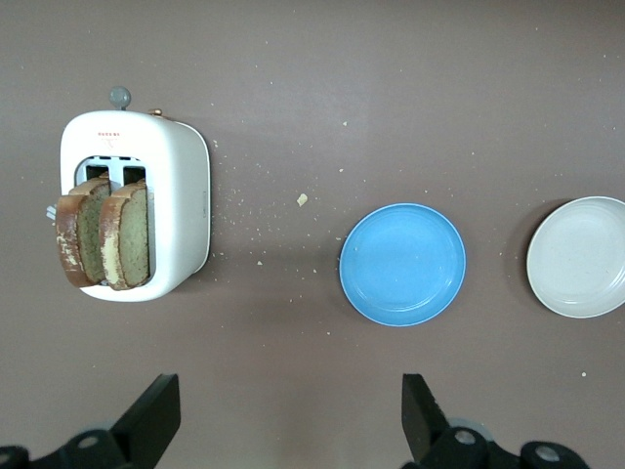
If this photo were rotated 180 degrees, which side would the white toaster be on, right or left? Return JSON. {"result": "right"}
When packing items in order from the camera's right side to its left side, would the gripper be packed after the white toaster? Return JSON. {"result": "no"}
